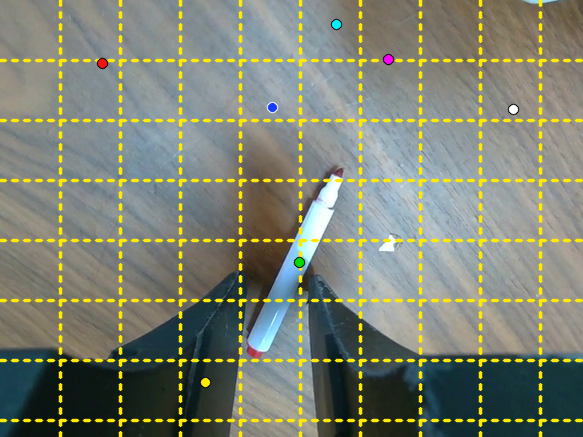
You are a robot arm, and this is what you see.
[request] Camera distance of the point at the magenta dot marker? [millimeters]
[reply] approximately 131mm
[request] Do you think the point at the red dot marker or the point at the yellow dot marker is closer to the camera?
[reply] the point at the yellow dot marker
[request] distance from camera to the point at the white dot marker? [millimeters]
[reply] approximately 137mm
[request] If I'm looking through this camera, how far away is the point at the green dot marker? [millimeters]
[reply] approximately 145mm
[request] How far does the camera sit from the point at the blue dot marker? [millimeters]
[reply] approximately 134mm
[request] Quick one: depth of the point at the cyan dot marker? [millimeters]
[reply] approximately 128mm
